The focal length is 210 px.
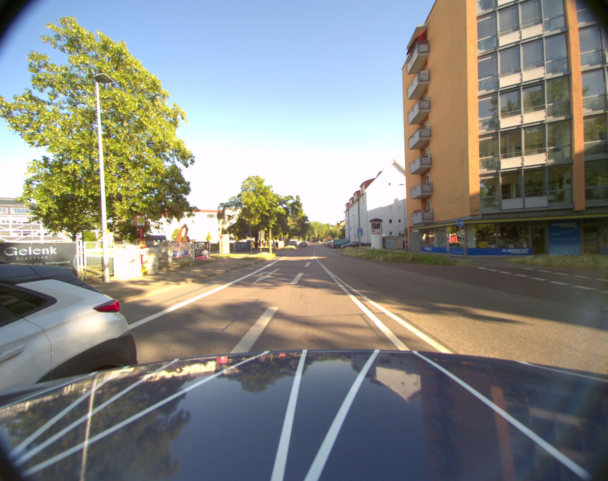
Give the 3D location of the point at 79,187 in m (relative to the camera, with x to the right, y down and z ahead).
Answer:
(-11.46, -2.81, 10.83)

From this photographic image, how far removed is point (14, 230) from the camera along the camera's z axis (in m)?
62.6

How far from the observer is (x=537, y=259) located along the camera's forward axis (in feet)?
40.5

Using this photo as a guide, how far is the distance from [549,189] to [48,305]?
23.8 meters

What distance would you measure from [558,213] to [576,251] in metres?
3.12

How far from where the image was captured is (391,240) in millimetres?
32579

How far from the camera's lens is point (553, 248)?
1463cm

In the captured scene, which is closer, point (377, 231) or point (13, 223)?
point (377, 231)

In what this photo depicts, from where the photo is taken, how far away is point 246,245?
126 feet

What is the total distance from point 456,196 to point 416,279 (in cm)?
1225

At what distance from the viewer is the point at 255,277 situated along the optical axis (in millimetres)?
11172

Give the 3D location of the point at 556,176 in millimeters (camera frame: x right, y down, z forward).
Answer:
(17121, -4471, 14519)

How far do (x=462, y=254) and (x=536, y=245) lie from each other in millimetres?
6468

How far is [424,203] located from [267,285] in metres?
21.5

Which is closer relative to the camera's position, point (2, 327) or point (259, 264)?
point (2, 327)

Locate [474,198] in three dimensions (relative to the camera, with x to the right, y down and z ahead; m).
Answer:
(12.01, -3.14, 15.10)

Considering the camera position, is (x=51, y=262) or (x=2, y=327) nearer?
(x=2, y=327)

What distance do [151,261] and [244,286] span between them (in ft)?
20.7

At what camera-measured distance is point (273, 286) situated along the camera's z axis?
28.2 feet

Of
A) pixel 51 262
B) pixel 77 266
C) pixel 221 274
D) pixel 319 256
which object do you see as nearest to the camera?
pixel 51 262

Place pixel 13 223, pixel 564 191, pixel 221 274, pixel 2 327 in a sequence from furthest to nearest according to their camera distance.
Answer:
1. pixel 13 223
2. pixel 564 191
3. pixel 221 274
4. pixel 2 327

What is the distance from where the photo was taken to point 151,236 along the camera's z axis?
526 inches

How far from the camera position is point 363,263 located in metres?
16.2
